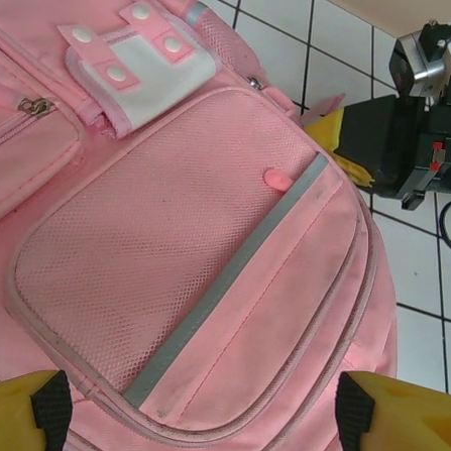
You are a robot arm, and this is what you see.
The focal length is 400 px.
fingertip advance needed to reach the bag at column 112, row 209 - 126 mm
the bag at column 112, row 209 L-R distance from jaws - 46 mm to the left
